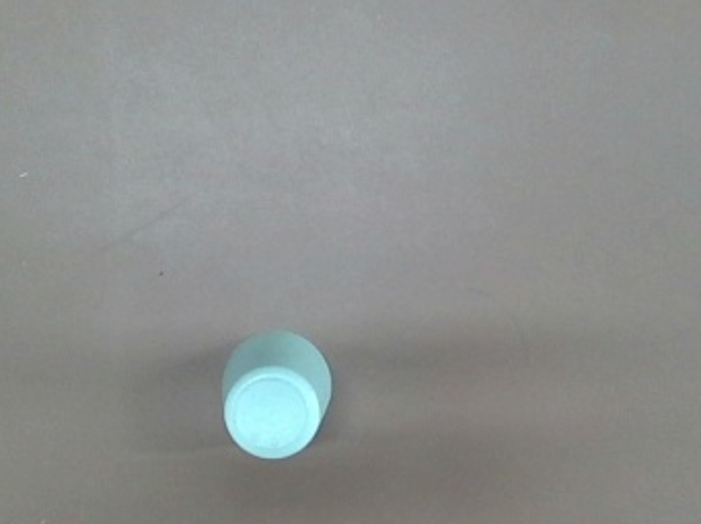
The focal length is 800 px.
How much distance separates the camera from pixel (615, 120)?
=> The depth is 54.3 cm.
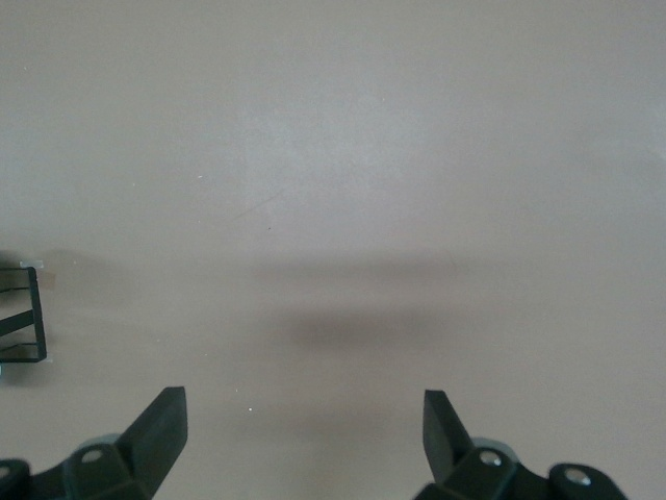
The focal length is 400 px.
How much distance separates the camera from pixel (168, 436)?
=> The depth is 13.4 cm.
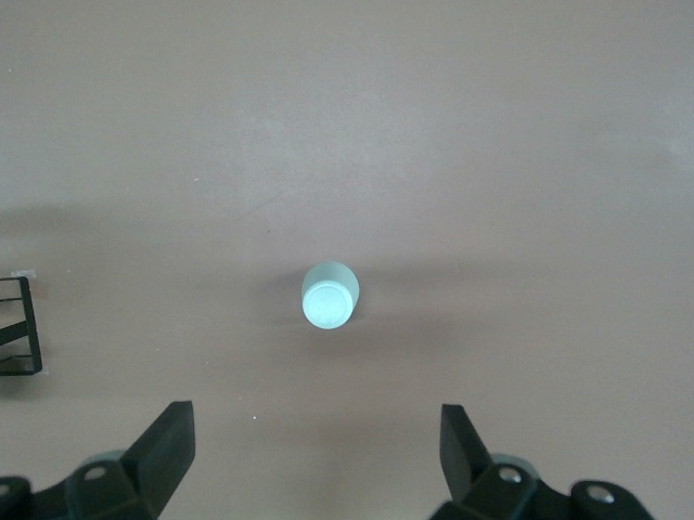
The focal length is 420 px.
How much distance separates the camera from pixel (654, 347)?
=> The depth is 56.1 cm.
